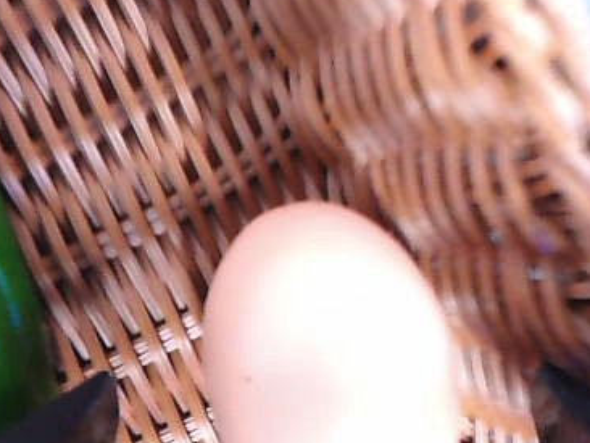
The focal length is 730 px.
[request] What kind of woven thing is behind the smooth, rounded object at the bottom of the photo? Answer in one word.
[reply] Wicker
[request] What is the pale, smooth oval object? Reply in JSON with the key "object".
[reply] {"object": "egg"}
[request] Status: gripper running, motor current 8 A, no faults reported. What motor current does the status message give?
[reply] The status message gives a motor current of 8 A.
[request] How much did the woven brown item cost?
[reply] The photo can't show what it cost, so I can't tell.
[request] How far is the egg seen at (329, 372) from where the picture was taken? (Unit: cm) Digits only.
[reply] 11.9
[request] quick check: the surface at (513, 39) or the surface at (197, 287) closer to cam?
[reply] surface at (513, 39)
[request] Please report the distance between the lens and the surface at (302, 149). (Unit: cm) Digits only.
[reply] 14.9
